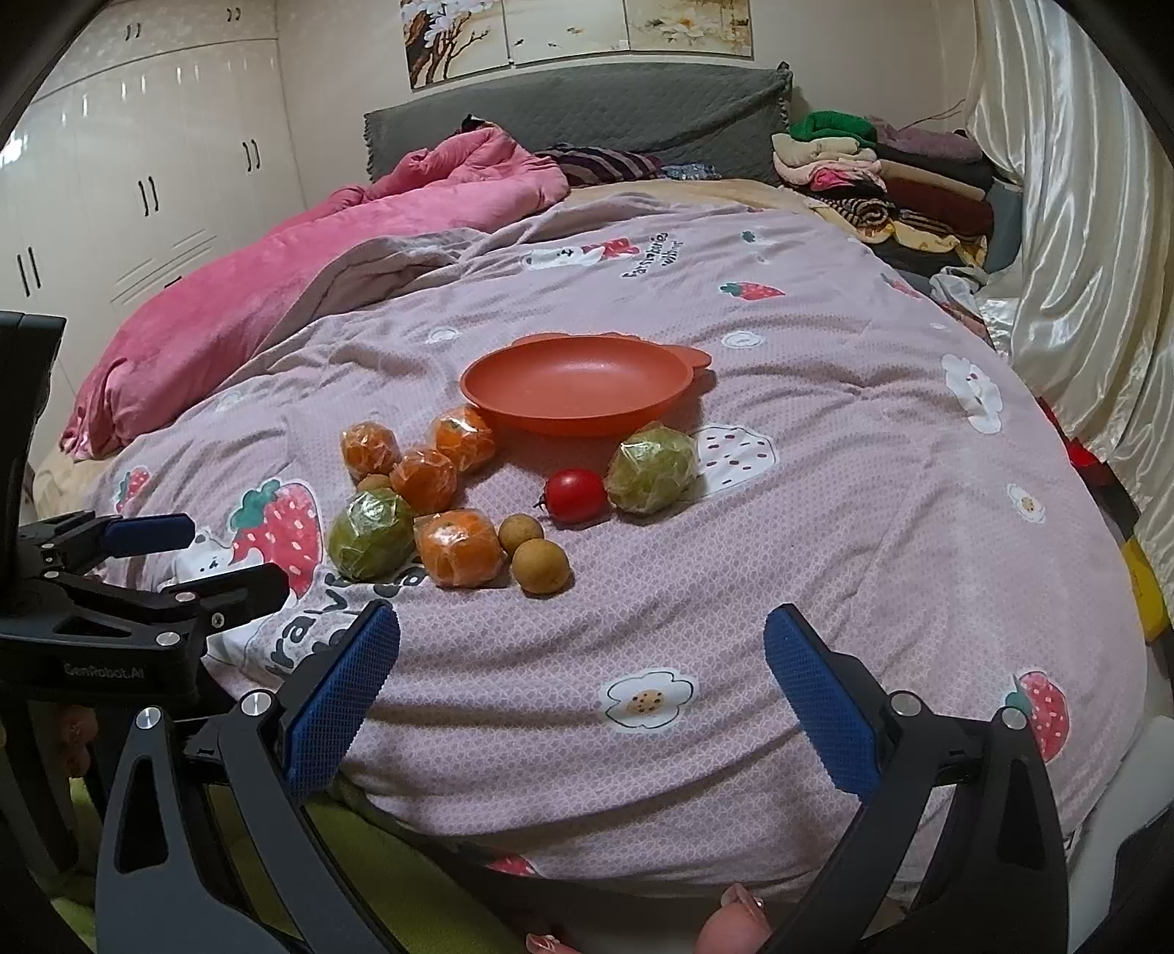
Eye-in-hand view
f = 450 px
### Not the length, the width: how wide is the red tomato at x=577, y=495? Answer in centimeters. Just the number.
3.3

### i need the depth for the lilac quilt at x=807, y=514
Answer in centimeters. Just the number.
21.1

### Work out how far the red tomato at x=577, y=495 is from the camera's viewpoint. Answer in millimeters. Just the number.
235

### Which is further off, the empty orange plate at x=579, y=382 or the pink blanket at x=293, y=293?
pink blanket

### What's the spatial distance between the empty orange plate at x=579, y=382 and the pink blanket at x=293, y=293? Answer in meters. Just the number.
0.419

